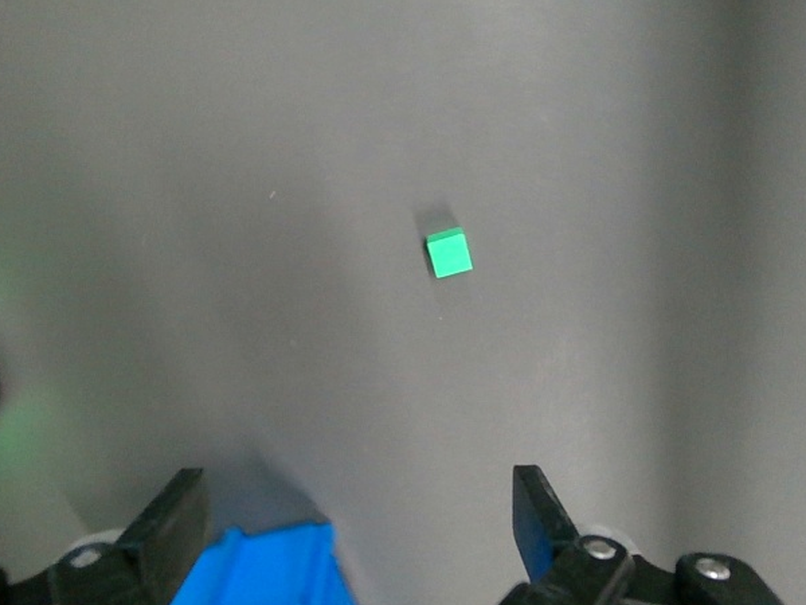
- tip-to-green cube at column 446, row 245 offset (m; count right and down and forward as positive): (0.061, -0.089, 0.360)
